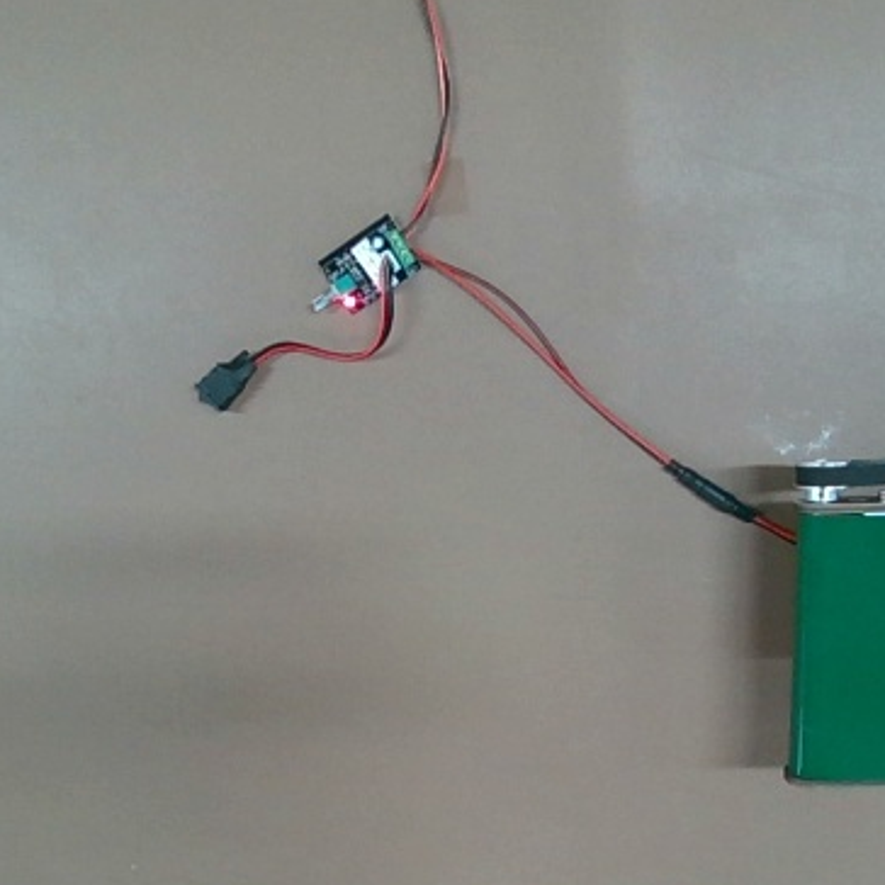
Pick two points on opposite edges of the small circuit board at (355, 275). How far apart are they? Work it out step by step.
Real span ≈ 6.5 cm
Edge pixels: (312, 304), (405, 242)
Span in pixels = sqrt((405 - 312)^2 + (304 - 242)^2) = 112 px
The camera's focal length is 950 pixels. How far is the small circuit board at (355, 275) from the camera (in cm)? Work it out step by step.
Depth = focal length * real span / span in pixels = 950 * 6.5 / 112 = 55.1 cm
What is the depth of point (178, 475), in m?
0.575
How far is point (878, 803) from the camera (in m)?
0.592
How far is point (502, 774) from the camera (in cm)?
60.4
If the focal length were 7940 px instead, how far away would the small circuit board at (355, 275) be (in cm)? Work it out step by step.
Depth = focal length * real span / span in pixels = 7940 * 6.5 / 112 = 460.8 cm
